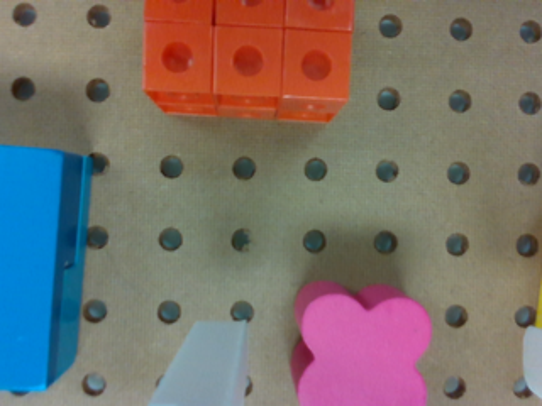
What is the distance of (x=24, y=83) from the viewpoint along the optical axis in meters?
0.182

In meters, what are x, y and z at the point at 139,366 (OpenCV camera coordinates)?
(-0.046, 0.057, 0.182)

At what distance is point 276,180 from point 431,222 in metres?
0.057

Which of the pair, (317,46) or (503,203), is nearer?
(317,46)

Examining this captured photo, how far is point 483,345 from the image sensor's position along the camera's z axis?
18.7 centimetres

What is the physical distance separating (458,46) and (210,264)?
0.117 metres

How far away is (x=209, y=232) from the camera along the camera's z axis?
0.182 m

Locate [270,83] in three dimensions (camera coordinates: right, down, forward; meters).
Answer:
(-0.001, -0.033, 0.145)

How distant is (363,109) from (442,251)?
0.190 feet

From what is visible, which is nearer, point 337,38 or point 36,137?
point 337,38

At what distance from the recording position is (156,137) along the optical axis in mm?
182

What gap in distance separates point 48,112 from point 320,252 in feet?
0.349

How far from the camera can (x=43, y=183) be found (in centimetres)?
15.1

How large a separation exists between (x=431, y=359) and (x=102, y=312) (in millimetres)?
117

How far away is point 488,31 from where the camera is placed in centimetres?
18.6

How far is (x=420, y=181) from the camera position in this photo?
185 millimetres

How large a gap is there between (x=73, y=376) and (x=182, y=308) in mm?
44

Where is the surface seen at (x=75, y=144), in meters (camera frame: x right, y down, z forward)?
(-0.068, -0.020, 0.181)

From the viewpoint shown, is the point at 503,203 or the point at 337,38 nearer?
the point at 337,38

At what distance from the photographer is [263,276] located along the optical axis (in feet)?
0.601

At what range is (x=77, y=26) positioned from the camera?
7.11 inches
